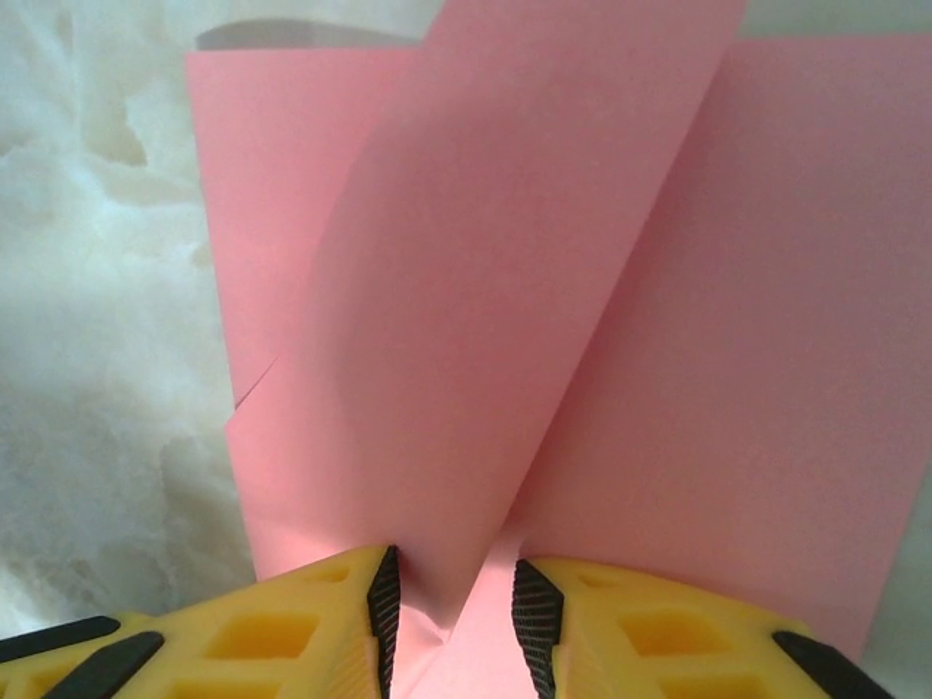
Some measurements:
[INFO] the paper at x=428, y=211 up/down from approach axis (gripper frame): 2 inches up
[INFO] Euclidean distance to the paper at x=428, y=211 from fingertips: 2 inches
